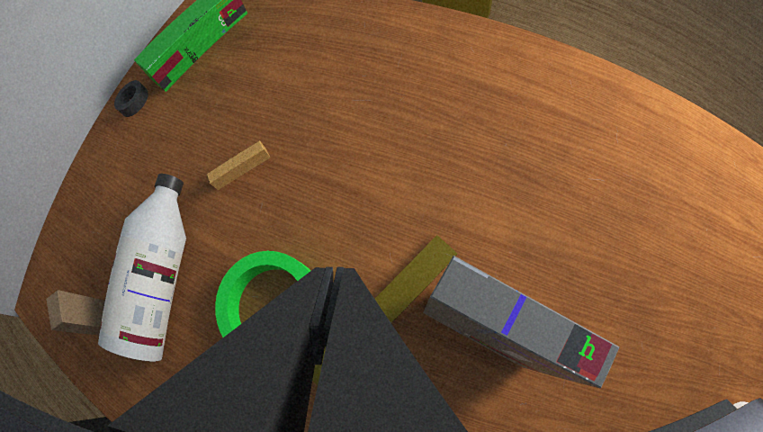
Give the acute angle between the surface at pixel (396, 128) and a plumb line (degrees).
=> About 90 deg
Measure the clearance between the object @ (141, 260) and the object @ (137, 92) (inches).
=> About 6.6 inches
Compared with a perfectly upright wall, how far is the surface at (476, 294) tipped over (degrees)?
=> About 90 deg
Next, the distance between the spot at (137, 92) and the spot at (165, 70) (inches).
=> About 2.2 inches
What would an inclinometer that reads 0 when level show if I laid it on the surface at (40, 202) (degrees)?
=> About 90 deg
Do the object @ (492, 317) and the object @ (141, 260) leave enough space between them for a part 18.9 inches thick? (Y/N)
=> N
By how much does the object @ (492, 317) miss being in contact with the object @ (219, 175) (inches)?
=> About 8.5 inches
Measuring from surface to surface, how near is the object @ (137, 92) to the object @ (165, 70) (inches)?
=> About 0.6 inches
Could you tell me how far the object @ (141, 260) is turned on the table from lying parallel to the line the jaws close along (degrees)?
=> About 81 deg
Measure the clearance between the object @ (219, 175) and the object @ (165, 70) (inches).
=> About 7.3 inches
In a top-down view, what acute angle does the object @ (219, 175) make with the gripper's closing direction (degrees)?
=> About 30 deg
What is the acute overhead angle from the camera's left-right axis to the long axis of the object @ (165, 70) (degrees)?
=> About 52 deg
